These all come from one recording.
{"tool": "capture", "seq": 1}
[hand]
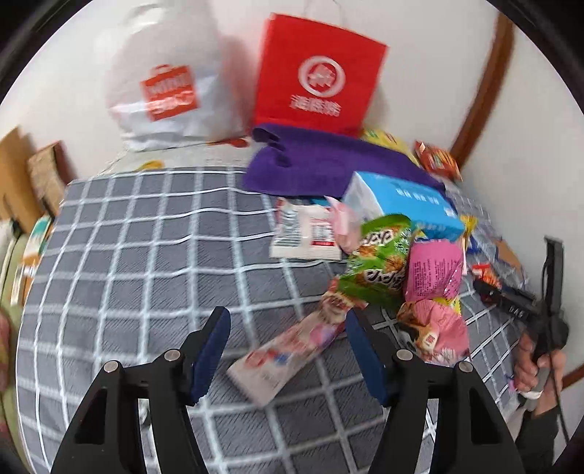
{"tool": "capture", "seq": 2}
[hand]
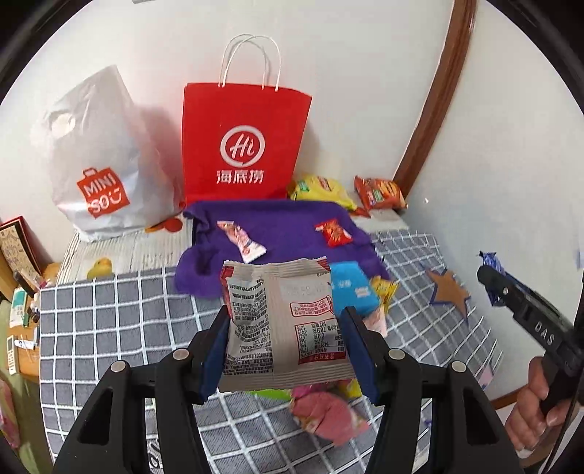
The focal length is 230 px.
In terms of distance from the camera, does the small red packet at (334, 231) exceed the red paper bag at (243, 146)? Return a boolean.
true
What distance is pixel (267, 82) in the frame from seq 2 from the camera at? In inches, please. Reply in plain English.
Pixel (267, 82) in the frame from seq 2 appears at a camera distance of 14.8 in.
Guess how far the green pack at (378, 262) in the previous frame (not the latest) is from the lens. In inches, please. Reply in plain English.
From the lens, the green pack at (378, 262) in the previous frame (not the latest) is about 6.8 in away.
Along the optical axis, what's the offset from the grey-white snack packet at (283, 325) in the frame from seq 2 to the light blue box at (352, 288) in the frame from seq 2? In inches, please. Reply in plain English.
From the viewpoint, the light blue box at (352, 288) in the frame from seq 2 is farther than the grey-white snack packet at (283, 325) in the frame from seq 2 by approximately 8.2 in.
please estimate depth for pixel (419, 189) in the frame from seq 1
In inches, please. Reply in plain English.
Pixel (419, 189) in the frame from seq 1 is at a depth of 10.1 in.
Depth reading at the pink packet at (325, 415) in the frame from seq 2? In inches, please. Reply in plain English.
The distance between the camera and the pink packet at (325, 415) in the frame from seq 2 comes out to 7.5 in.
